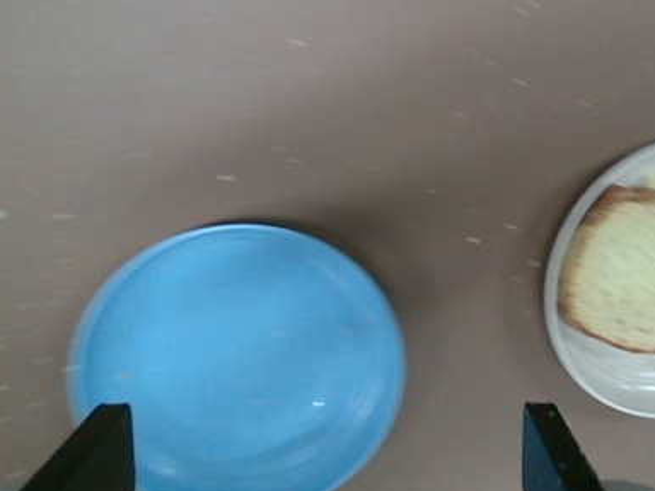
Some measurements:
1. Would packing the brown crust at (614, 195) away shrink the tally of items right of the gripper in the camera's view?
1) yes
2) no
1)
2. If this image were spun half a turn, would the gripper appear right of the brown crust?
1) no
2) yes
2)
